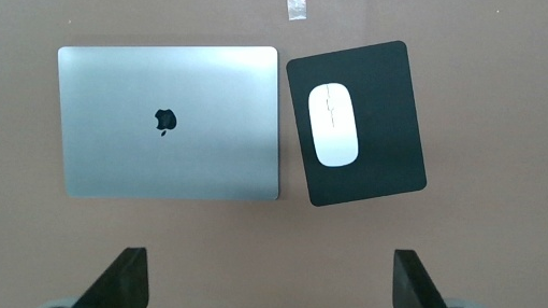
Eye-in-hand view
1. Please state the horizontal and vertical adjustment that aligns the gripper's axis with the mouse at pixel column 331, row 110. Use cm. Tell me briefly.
Just 5.5 centimetres to the right and 1.5 centimetres up.
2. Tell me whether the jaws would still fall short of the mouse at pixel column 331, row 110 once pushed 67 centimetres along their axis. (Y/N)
N
